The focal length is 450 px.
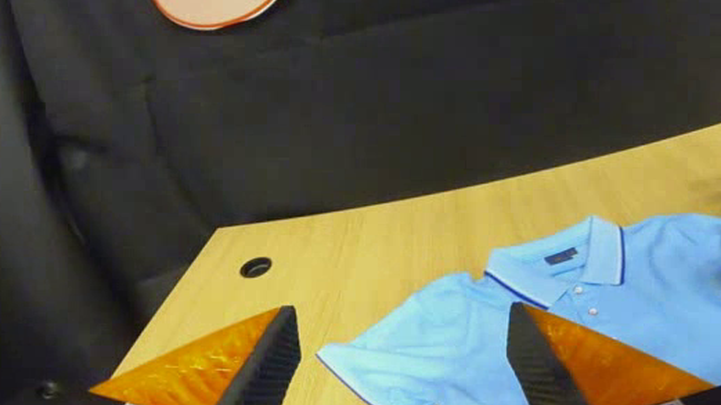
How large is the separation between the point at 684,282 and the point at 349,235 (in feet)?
1.644

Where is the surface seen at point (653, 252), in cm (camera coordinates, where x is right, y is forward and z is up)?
(33.6, 43.5, -8.3)

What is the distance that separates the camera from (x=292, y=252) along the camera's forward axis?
28.74 inches

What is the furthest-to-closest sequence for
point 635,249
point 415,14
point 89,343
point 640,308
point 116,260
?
point 116,260 → point 89,343 → point 415,14 → point 635,249 → point 640,308

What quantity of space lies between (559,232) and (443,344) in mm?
233

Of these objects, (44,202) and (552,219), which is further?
(44,202)

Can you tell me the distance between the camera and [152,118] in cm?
74.6

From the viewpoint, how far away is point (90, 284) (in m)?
0.720

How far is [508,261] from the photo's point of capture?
53.1 centimetres

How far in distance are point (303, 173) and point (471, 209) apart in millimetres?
297

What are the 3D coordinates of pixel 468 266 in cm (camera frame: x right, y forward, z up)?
(13.8, 56.5, -9.8)

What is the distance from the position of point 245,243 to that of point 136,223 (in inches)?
9.22

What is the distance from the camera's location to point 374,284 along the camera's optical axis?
23.39 inches

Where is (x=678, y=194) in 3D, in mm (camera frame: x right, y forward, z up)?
(444, 510, -9)

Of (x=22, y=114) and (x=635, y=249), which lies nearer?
(x=635, y=249)

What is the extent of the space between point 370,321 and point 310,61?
426 mm

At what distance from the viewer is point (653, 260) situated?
1.397ft

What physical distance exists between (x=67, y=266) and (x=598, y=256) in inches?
33.17

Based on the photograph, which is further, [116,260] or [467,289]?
[116,260]

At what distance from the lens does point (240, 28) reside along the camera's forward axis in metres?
0.610

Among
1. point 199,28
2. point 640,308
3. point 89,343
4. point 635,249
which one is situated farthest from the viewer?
point 89,343

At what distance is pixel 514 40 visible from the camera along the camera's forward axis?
0.560 meters

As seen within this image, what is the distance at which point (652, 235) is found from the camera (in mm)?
458
